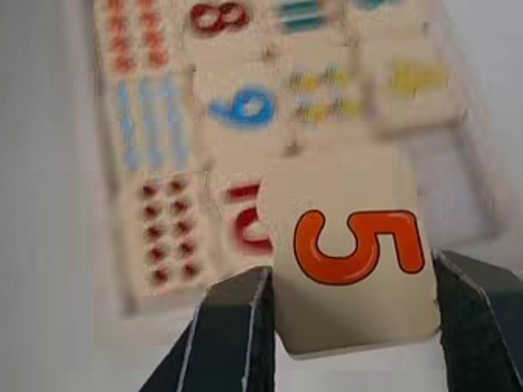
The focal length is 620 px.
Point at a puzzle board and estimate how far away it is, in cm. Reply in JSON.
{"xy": [256, 13], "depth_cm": 20.8}
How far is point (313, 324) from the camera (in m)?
0.100
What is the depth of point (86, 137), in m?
0.192
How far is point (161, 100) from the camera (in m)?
0.195
